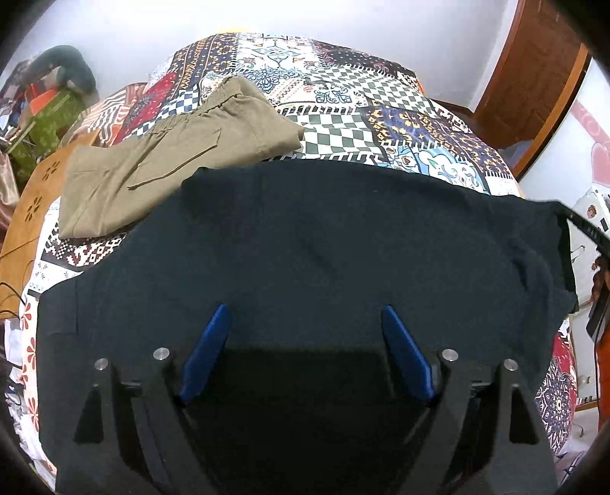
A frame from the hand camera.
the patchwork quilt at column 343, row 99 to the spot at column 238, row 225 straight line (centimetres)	25.3
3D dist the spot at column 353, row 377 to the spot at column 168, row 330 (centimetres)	10.5
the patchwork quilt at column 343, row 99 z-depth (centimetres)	27.7
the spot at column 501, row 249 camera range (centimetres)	14.6
